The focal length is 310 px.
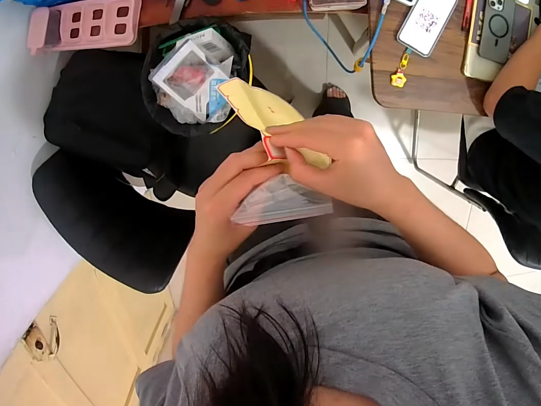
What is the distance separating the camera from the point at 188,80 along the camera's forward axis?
0.615 m

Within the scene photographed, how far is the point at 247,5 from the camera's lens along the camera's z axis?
0.564 metres

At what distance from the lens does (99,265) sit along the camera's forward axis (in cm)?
66.1

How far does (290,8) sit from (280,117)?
0.369 m

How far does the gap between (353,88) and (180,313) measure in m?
1.338

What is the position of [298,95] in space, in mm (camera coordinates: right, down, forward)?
(107, -450, 1265)

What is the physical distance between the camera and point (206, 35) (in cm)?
52.7

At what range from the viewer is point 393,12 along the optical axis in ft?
1.588

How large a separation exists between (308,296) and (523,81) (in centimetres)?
62.1

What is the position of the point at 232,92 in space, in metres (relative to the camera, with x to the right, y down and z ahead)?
(-0.043, -0.117, 0.320)

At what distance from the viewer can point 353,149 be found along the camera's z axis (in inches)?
9.33

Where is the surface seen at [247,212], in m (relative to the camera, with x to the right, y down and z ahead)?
(-0.021, 0.009, 0.292)

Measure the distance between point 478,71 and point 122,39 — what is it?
810mm

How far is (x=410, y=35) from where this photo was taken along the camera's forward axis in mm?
496

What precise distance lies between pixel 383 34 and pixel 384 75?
0.271 feet

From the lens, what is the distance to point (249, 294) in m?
0.265

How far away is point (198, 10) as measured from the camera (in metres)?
0.574
